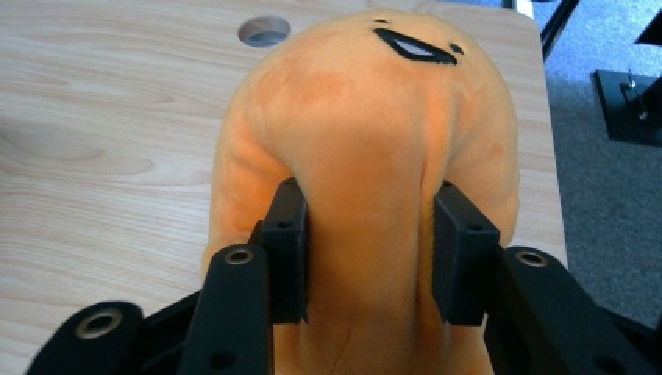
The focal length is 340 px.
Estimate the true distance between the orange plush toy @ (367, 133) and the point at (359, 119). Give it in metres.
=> Roughly 0.004m.
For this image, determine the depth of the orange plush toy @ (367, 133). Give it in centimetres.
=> 7.9cm from the camera.
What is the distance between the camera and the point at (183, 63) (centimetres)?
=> That's 29.7cm.
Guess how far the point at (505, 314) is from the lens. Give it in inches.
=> 2.7in, roughly.
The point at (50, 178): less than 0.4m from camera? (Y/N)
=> Y
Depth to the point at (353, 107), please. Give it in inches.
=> It's roughly 3.1in from the lens.
